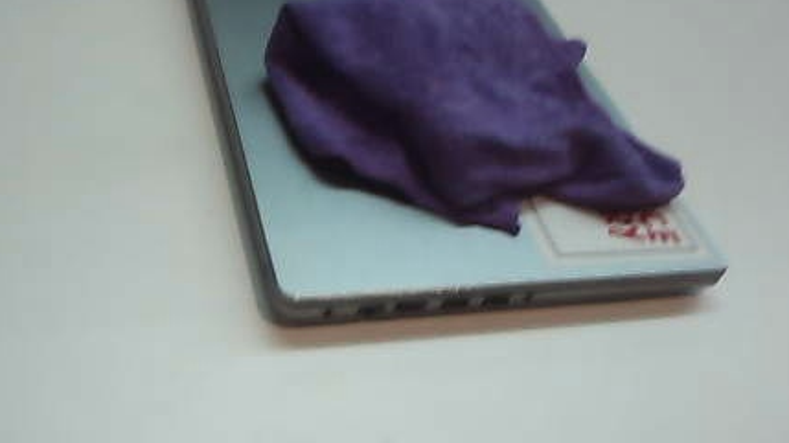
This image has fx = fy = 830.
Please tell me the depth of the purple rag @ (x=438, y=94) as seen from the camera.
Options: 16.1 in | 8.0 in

16.1 in

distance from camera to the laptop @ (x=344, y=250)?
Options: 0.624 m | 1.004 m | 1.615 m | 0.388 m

0.388 m

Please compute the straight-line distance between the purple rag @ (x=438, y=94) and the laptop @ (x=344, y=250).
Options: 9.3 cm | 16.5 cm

9.3 cm

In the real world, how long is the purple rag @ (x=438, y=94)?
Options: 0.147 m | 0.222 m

0.222 m

